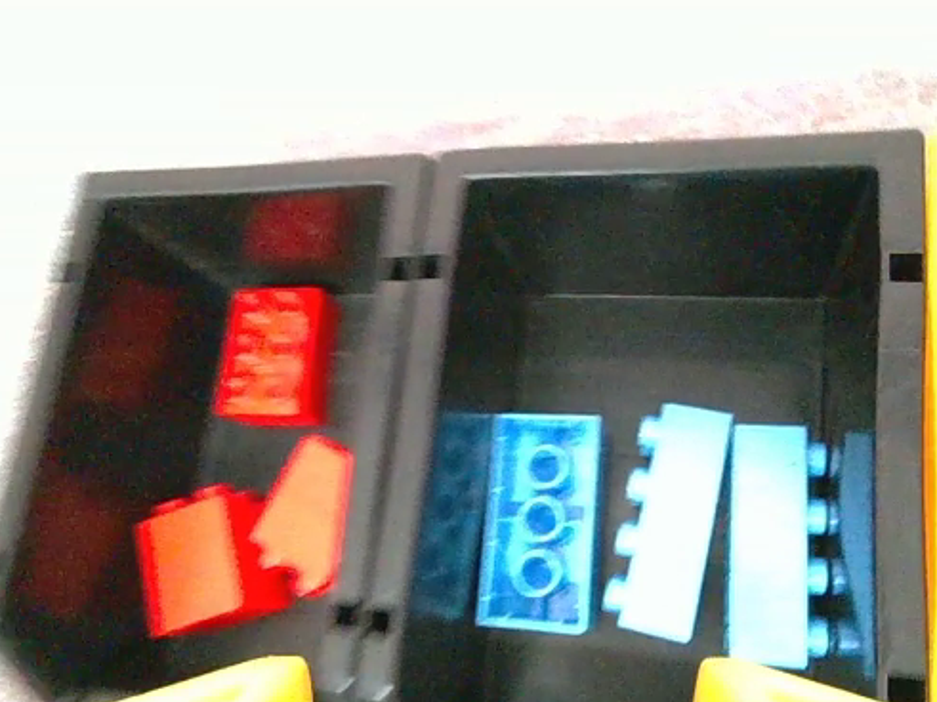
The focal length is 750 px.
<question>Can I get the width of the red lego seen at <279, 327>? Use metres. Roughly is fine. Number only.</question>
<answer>0.04</answer>
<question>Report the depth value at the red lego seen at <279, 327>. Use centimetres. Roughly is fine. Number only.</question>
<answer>27</answer>
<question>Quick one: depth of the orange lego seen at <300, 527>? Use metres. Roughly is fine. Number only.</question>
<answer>0.23</answer>
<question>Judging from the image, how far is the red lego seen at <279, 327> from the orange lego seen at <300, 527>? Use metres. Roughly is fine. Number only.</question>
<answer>0.08</answer>
